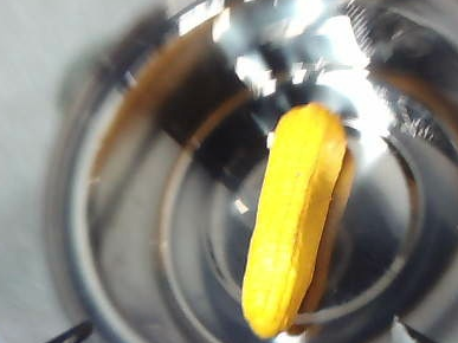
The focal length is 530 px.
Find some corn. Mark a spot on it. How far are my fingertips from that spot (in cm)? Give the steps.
Where the fingertips would meet: pixel (243, 334), depth ≈ 13.4 cm
Corn: pixel (303, 167), depth ≈ 28.1 cm
Ahead = object depth - fingertip depth = 28.1 - 13.4 = 14.7 cm
Right of the fingertips ≈ 3.2 cm
Down from the fingertips ≈ -6.0 cm
Distance = √(ahead² + right² + down²) = √(14.7² + 3.2² + (-6.0)²) = 16.2 cm
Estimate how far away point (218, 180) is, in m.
0.339
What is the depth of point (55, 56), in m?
0.507
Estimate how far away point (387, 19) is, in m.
0.271
